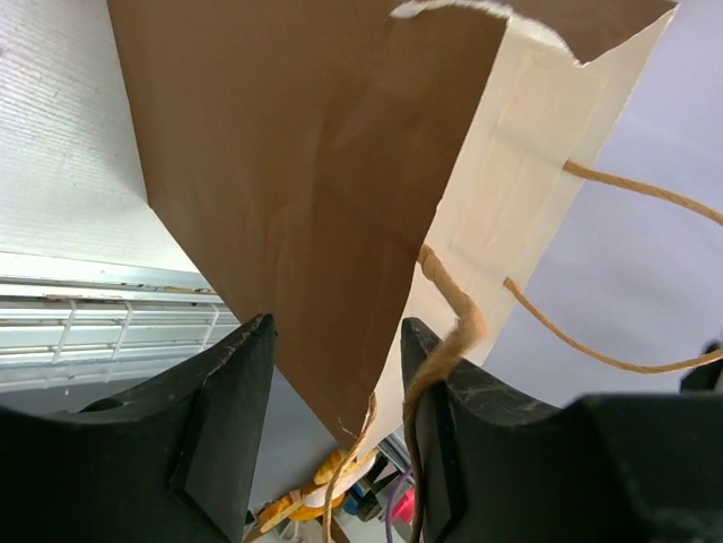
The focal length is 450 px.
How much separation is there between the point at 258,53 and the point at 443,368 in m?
0.14

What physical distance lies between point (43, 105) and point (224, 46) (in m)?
0.18

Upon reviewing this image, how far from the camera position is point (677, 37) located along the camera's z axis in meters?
0.75

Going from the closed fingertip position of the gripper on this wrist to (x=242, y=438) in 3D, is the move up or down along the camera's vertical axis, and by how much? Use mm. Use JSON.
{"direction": "down", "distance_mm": 23}

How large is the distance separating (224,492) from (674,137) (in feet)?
2.97

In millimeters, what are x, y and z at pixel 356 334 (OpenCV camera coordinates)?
(1, 23, 178)

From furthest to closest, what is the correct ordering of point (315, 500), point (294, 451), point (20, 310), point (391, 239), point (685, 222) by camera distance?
point (315, 500) → point (294, 451) → point (685, 222) → point (20, 310) → point (391, 239)

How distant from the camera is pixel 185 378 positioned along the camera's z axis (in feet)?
0.30

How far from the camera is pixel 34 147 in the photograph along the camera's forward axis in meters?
0.29

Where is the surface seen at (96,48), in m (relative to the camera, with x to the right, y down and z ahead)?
(-0.165, -0.146, 0.281)

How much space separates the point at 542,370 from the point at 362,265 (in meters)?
0.79

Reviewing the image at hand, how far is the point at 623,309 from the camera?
766 millimetres

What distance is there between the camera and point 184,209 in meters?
0.30

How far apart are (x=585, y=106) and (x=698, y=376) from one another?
39.1cm

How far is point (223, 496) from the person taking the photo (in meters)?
0.09

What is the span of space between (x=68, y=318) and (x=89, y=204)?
0.373 ft

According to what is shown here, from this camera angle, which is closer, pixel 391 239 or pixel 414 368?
pixel 414 368

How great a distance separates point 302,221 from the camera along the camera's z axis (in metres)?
0.18

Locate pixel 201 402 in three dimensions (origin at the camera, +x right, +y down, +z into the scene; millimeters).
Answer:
(-28, 23, 82)

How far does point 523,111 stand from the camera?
0.20 meters

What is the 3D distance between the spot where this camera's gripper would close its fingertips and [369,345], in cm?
2.8

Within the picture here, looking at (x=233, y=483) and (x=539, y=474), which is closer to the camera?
(x=539, y=474)

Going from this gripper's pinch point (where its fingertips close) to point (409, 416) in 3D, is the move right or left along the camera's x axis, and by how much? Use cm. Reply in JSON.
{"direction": "right", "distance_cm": 2.0}

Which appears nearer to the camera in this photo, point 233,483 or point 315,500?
point 233,483

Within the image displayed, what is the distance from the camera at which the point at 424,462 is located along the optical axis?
102 millimetres

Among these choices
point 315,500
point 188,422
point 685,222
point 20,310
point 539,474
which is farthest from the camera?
point 315,500

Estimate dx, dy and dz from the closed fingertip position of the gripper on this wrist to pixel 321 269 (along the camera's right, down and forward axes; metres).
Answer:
(-0.008, -0.019, 0.033)
